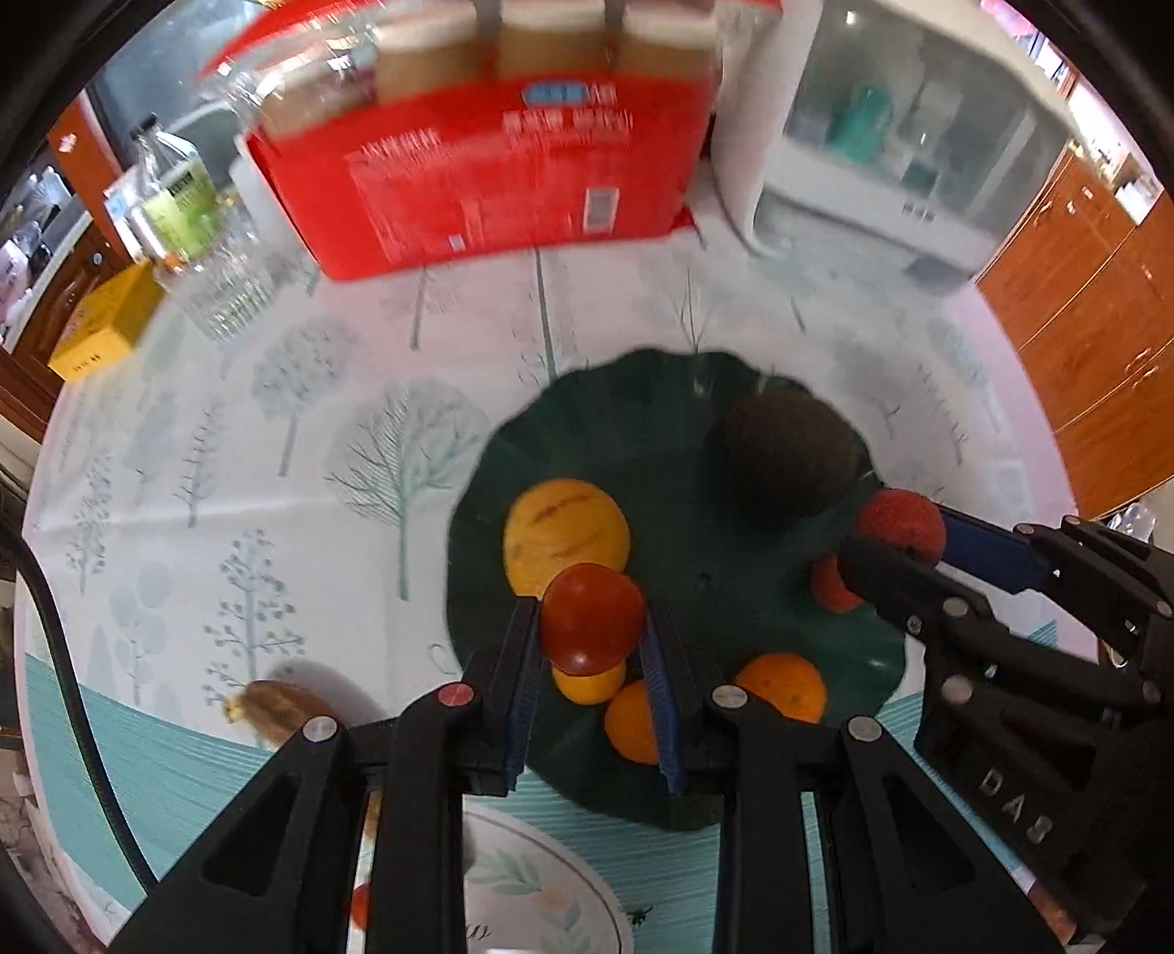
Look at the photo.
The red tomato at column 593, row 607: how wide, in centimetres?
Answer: 2.6 centimetres
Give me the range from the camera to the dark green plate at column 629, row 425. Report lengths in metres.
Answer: 0.236 metres
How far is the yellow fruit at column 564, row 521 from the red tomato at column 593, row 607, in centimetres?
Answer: 6.6 centimetres
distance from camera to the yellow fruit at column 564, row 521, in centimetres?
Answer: 17.1 centimetres
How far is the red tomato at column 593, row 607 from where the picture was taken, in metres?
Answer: 0.108 metres
